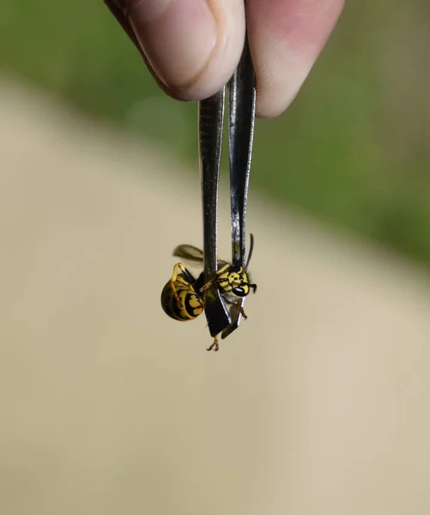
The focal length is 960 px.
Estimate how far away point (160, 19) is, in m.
0.13
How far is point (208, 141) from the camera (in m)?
0.13
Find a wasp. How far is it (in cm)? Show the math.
Location: (194, 287)
Edge pixels: (161, 298), (248, 274)
Apparent size = sqrt((248 - 161)^2 + (298 - 274)^2) = 90 px
Actual size: about 1.3 cm
Distance = focal length * actual size / apparent size = 960 * 1.3 / 90 = 13.9 cm
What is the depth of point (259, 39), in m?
0.17
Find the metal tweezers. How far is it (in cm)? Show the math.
Location: (237, 182)
Edge pixels: (214, 336), (247, 40)
Apparent size = sqrt((247 - 214)^2 + (336 - 40)^2) = 298 px
Actual size: about 4.3 cm
Distance = focal length * actual size / apparent size = 960 * 4.3 / 298 = 13.9 cm
